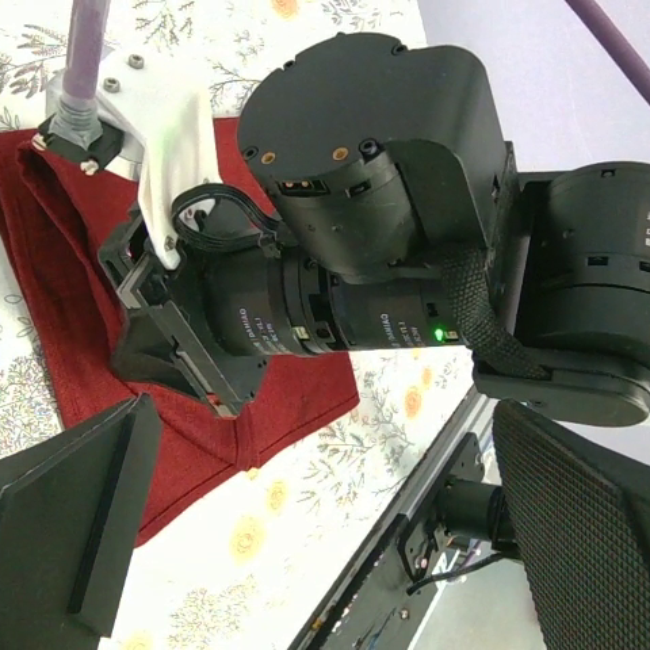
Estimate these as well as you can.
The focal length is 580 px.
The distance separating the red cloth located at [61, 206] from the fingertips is 238 millimetres.
